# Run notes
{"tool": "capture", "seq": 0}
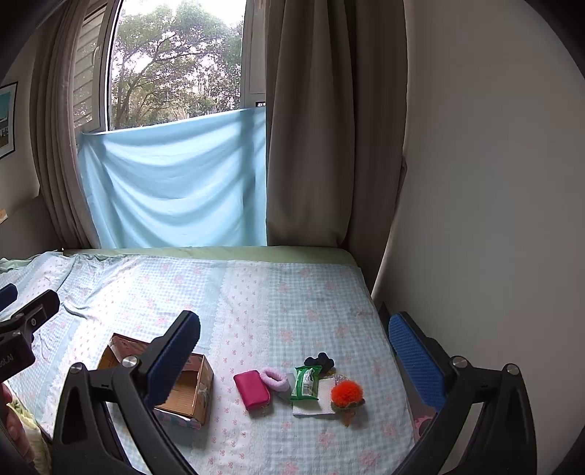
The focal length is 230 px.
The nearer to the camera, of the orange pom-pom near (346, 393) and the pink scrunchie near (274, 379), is the orange pom-pom.
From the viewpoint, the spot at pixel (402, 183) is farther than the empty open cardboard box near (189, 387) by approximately 35cm.
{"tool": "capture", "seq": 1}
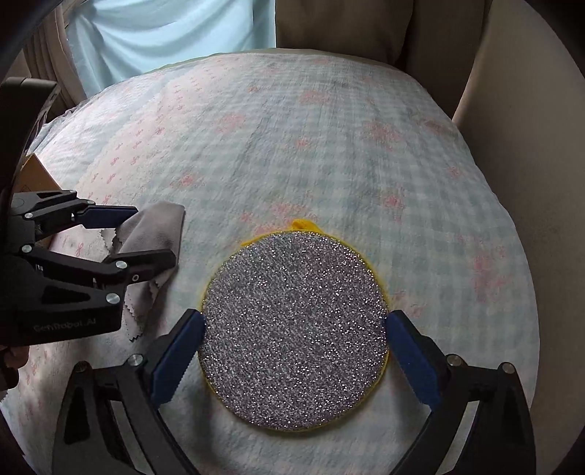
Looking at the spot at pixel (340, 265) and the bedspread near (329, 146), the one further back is the bedspread near (329, 146).
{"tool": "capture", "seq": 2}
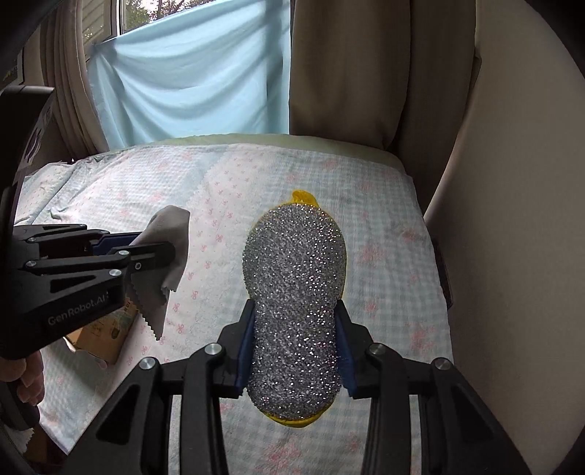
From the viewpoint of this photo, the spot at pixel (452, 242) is 55cm away.
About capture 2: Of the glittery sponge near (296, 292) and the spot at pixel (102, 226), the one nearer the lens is the glittery sponge near (296, 292).
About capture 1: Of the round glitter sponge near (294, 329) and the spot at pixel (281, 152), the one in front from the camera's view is the round glitter sponge near (294, 329).
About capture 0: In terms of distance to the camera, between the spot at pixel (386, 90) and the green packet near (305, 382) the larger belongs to the spot at pixel (386, 90).
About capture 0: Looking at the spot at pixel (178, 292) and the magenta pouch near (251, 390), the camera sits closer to the magenta pouch near (251, 390).
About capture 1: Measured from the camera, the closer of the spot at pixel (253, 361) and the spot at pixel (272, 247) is the spot at pixel (253, 361).
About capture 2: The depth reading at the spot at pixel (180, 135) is 96cm.
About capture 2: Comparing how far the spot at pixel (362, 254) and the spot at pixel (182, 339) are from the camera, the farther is the spot at pixel (362, 254).
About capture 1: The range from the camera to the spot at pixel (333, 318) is 10cm.
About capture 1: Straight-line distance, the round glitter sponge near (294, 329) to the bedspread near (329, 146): 16cm.
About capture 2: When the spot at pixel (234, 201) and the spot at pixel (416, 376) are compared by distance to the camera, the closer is the spot at pixel (416, 376).
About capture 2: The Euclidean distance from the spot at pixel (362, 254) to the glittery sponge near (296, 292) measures 29cm.
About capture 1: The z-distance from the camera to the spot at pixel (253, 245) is 12cm.
